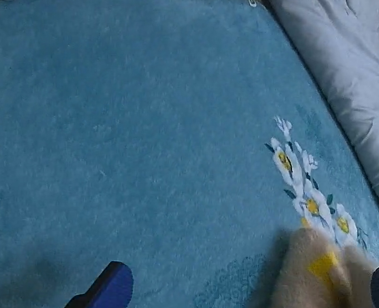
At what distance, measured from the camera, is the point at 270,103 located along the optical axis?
33.5 centimetres

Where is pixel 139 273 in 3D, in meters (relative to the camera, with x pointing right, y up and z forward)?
(-0.033, -0.071, 0.164)

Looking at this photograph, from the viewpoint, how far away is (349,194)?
38.6cm

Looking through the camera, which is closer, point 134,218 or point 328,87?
point 134,218

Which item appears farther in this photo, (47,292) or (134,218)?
(134,218)

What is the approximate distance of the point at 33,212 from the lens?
14.0 cm

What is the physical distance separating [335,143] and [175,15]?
1.026 feet

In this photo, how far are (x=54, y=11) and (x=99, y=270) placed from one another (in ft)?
0.611

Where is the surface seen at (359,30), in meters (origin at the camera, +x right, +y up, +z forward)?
(0.379, 0.303, 0.546)

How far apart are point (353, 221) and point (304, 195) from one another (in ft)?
0.428

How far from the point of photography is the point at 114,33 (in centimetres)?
22.0

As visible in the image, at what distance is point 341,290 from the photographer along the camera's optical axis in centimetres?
20.2

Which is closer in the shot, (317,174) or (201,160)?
(201,160)

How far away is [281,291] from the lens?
0.668 feet

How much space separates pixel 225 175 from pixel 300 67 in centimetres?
28.9

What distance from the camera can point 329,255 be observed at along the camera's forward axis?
0.224 metres

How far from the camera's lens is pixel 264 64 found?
0.361m
